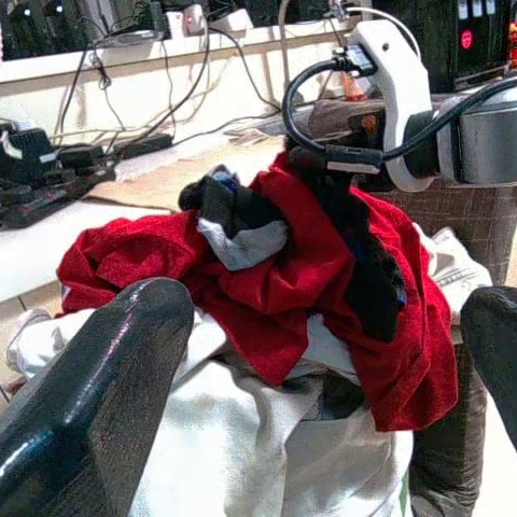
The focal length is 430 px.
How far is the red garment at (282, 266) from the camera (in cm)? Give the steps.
Real span ≈ 13.5 cm
Opposite edges: (247, 360), (311, 193)
Span in the image = √((311 − 247)² + (360 − 193)²) = 179 px
Depth = focal length × real span / span in the image = 430 × 13.5 / 179 = 32.4 cm
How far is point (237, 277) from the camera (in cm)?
32.4
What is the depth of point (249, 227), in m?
0.36
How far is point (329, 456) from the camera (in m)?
0.33
